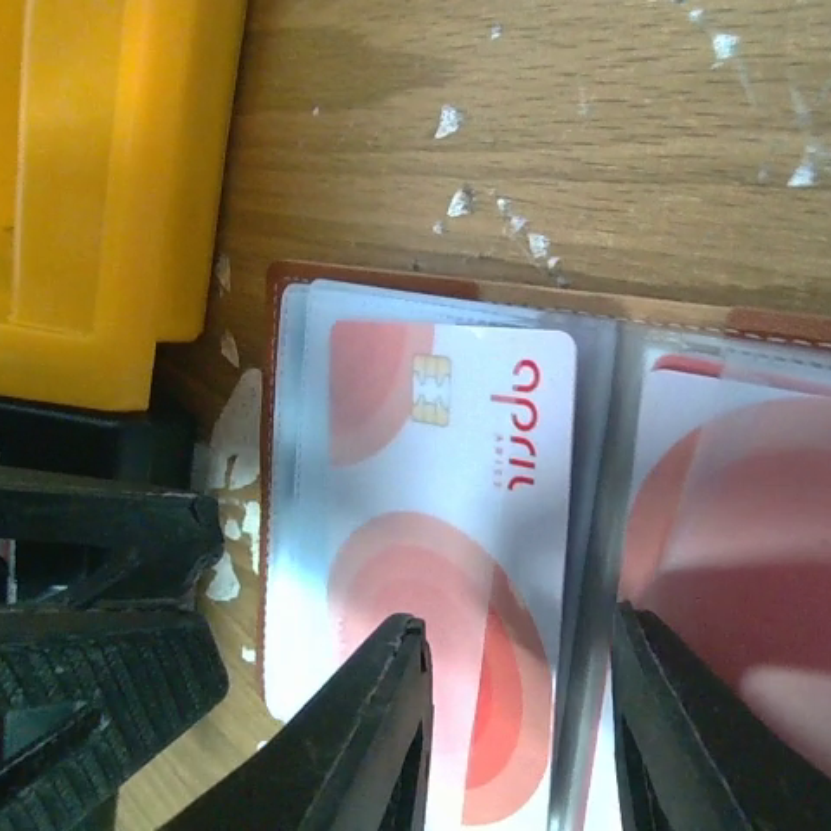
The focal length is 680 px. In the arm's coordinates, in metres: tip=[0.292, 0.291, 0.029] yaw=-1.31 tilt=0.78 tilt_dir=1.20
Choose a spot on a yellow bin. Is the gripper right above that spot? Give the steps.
Yellow bin: pixel (97, 99)
Where the gripper would land: (548, 638)
Error right in the image: about -0.081 m
Error up in the image: about 0.093 m
Image right, in the arm's axes = (cos(yaw), sin(yaw)) = (cos(-1.31), sin(-1.31)) = (0.258, -0.966)
Image up, in the arm's axes = (-sin(yaw), cos(yaw)) = (0.966, 0.258)
Move = error right * image right + error up * image up = -0.081 * (0.258, -0.966) + 0.093 * (0.966, 0.258) = (0.069, 0.102) m
New position = tip + move = (0.292, 0.291) + (0.069, 0.102) = (0.361, 0.393) m
Length of the move = sqrt(0.069^2 + 0.102^2) = 0.123 m
Lined up (within 0.02 m)? 0.123 >= 0.02, so no
